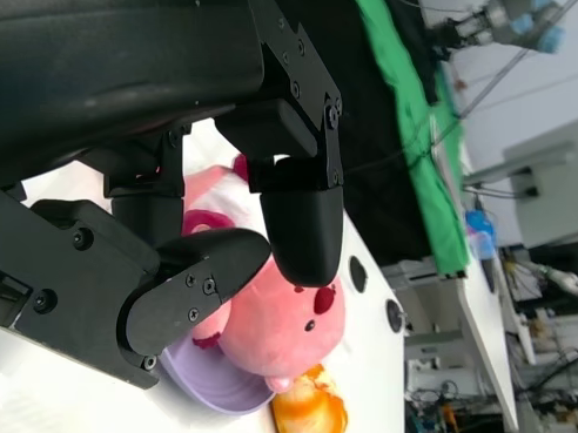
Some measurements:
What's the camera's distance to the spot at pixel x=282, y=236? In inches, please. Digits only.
5.6

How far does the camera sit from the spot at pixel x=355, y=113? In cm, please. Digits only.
90.7

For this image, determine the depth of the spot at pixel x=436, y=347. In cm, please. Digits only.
141.4

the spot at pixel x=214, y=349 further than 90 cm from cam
nope

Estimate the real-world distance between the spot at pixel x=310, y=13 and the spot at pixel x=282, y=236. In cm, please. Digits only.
78.0

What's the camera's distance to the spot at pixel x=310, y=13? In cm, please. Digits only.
82.8

